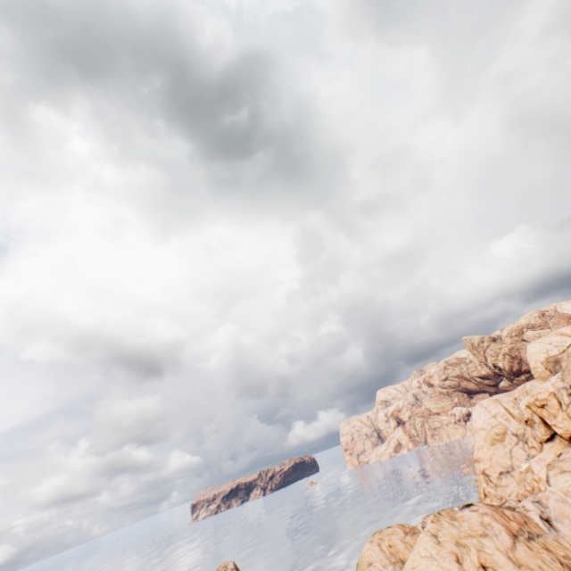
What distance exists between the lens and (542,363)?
6206cm

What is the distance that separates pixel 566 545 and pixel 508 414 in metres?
57.1

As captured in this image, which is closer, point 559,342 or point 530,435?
point 530,435

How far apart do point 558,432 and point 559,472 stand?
2666 centimetres

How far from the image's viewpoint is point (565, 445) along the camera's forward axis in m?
48.6

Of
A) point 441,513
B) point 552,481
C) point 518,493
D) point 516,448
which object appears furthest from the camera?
point 516,448

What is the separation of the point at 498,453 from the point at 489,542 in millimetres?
61703

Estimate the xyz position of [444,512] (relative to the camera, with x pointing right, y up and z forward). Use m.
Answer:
(13.37, -19.06, 23.97)

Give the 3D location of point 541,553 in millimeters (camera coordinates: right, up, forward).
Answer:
(17598, -18458, 19656)

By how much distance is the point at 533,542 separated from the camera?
20359 mm

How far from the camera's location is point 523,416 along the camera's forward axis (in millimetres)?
56406

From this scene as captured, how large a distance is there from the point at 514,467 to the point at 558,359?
84.5 ft

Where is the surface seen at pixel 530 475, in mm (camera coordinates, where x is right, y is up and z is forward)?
(42864, -33339, 49969)

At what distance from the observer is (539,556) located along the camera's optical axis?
19.5m

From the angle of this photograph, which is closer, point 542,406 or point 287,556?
point 542,406

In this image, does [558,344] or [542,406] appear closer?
[542,406]

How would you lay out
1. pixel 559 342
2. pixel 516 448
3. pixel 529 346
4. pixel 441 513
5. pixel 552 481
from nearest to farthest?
pixel 441 513 → pixel 552 481 → pixel 516 448 → pixel 559 342 → pixel 529 346

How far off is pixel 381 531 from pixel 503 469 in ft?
131

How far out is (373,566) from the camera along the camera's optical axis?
29.0 meters

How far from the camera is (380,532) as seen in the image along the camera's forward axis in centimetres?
4456

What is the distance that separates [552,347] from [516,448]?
83.6ft

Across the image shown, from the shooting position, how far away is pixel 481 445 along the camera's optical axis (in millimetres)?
70312

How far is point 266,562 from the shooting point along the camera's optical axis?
257ft
